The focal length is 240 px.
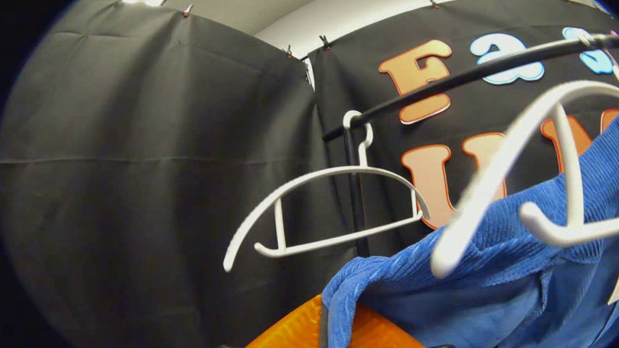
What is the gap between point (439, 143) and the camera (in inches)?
24.69

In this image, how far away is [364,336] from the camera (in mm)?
82

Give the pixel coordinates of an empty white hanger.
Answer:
[323, 208]

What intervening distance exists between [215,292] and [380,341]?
0.493 m

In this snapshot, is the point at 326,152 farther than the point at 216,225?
Yes

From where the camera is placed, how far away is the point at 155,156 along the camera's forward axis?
1.432ft

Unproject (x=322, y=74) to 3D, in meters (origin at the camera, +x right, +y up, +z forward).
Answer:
(0.051, 0.553, 1.032)

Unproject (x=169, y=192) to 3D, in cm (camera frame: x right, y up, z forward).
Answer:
(-31.4, -4.3, 44.5)

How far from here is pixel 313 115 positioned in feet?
3.345

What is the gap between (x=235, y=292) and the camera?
476 millimetres

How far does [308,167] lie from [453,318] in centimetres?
78.4

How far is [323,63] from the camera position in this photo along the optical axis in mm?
1033

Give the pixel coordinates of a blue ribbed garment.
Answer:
(524, 266)

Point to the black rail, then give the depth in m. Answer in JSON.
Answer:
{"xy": [474, 75], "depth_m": 0.170}

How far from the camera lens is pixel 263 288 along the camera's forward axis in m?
0.538

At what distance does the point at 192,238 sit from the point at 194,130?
0.303 m

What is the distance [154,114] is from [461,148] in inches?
33.16

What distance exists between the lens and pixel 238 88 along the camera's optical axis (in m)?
0.704

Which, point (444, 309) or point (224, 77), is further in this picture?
point (224, 77)

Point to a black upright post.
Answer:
[354,194]

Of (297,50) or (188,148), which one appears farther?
(297,50)
